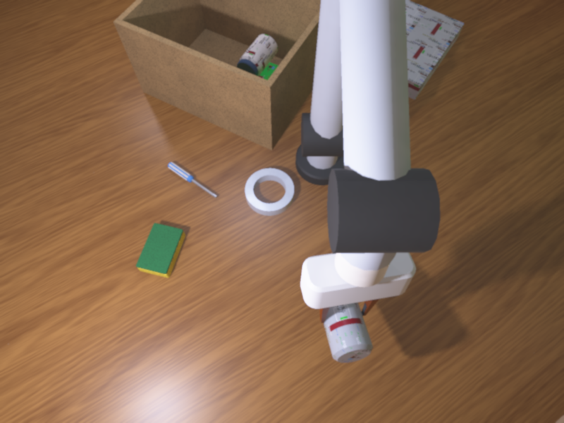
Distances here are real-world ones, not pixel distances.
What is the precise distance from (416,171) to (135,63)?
2.698 ft

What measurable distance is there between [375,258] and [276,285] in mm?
419

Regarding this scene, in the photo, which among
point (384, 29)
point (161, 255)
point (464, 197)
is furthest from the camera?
point (464, 197)

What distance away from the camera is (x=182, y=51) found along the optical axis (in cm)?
85.8

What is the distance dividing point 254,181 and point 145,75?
0.398m

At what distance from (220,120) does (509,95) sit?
0.782 meters

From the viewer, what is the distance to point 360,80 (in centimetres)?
42.8

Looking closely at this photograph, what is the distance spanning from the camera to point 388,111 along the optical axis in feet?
1.383

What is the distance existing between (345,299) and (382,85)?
287 mm

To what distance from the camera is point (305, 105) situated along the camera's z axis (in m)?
1.074

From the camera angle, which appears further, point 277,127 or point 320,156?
point 277,127

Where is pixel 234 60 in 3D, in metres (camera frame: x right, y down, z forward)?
(-0.135, -0.427, 1.141)

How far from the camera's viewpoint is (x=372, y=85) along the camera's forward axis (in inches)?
16.65

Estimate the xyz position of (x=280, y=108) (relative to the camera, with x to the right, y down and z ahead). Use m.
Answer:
(-0.004, -0.237, 0.923)

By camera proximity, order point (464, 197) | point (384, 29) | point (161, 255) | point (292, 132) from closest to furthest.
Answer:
point (384, 29) < point (161, 255) < point (464, 197) < point (292, 132)

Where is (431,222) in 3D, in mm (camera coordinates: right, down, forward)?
(152, 11, 410)

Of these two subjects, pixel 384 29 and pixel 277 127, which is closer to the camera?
pixel 384 29

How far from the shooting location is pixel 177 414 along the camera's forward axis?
2.444 feet

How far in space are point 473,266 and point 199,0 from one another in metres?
0.986

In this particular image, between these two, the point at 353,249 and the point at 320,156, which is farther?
the point at 320,156

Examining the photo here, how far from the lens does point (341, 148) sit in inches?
33.65

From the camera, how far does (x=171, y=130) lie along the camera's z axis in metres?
1.035

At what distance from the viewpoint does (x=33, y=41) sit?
3.854 ft
